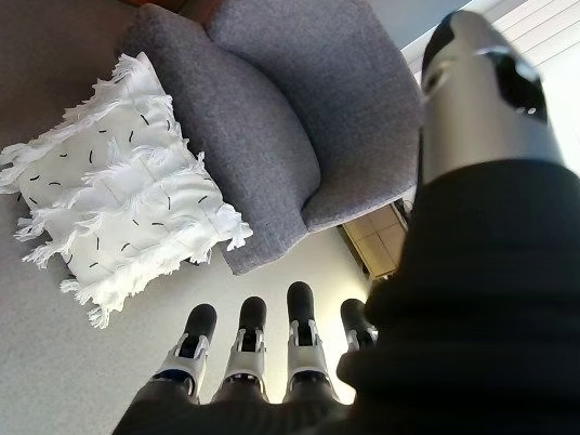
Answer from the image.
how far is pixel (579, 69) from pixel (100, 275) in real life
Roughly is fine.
2.32 m
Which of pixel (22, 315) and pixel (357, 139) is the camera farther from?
Pixel (357, 139)
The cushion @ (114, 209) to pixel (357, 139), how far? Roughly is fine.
0.81 m
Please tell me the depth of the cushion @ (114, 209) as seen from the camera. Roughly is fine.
0.60 m
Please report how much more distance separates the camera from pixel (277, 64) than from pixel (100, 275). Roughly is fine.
0.43 m
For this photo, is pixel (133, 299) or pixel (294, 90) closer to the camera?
Pixel (133, 299)
